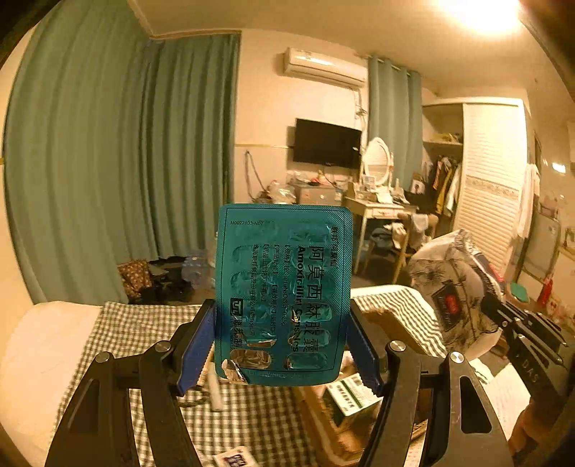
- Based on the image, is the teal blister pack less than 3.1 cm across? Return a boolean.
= False
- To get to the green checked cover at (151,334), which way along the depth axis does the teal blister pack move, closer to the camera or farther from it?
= farther
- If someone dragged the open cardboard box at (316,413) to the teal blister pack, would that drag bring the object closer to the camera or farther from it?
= closer
